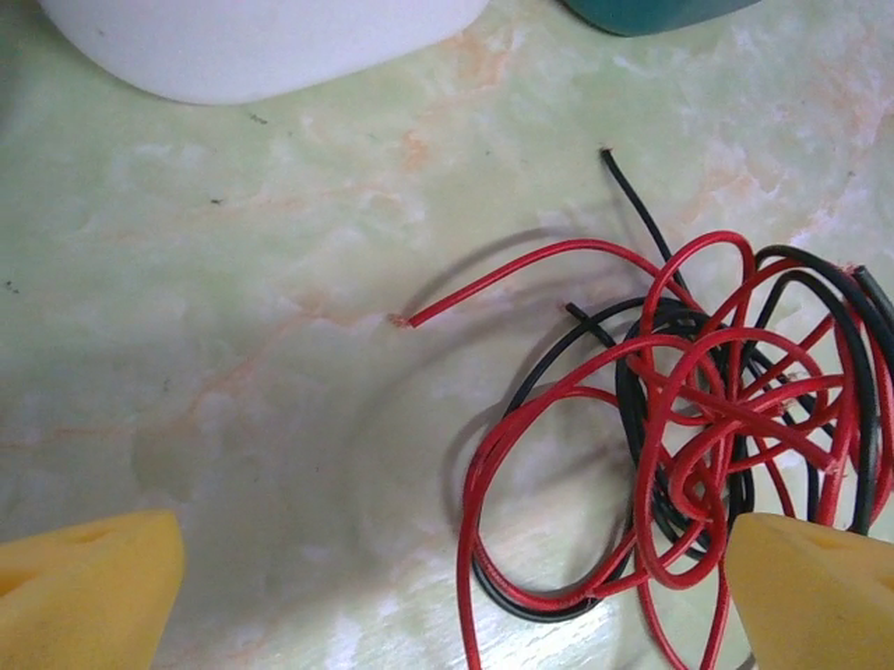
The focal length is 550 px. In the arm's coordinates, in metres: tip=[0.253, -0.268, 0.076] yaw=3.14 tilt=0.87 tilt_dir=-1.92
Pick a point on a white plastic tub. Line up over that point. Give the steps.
White plastic tub: at (213, 52)
Where the gripper would land: (371, 502)
Gap right in the picture ≈ -0.052 m
Gap up in the picture ≈ 0.101 m
Picture right, in the arm's axes = (cos(yaw), sin(yaw)) = (cos(3.14), sin(3.14)) = (-1.000, 0.002)
Picture up, in the arm's axes = (-sin(yaw), cos(yaw)) = (-0.002, -1.000)
Move = gap right · picture right + gap up · picture up = -0.052 · (-1.000, 0.002) + 0.101 · (-0.002, -1.000) = (0.052, -0.101) m
Goal = tip + move = (0.253, -0.268) + (0.052, -0.101) = (0.305, -0.369) m
Distance to move = √(0.052² + (-0.101)²) = 0.114 m
Lined up before moving (within 0.02 m)? 0.114 ≥ 0.02, so no
